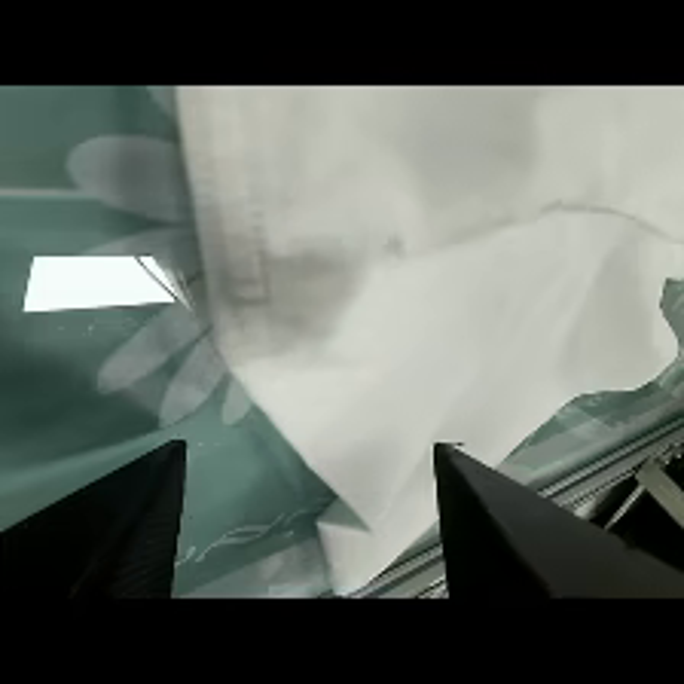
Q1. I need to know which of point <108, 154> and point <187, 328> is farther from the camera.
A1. Point <187, 328>

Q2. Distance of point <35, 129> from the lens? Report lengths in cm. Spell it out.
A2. Eleven centimetres

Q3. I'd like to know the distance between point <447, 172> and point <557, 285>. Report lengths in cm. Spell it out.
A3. Ten centimetres

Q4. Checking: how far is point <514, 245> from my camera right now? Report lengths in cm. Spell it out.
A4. Twenty-three centimetres

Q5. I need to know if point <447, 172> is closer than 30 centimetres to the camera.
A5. Yes

